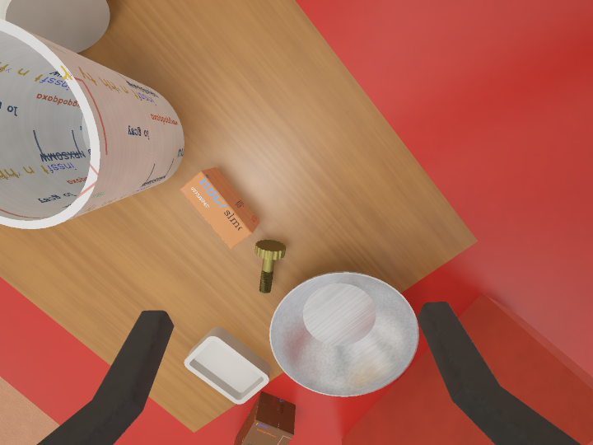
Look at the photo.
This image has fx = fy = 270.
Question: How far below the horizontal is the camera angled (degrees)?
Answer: 73

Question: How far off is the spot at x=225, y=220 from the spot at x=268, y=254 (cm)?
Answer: 4.1

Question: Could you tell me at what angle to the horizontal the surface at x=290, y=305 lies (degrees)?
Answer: 48

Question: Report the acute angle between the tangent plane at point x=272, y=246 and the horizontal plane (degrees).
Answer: 90

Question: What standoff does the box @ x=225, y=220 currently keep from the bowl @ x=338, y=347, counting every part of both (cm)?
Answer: 5.0

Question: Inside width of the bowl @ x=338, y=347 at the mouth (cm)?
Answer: 11.0

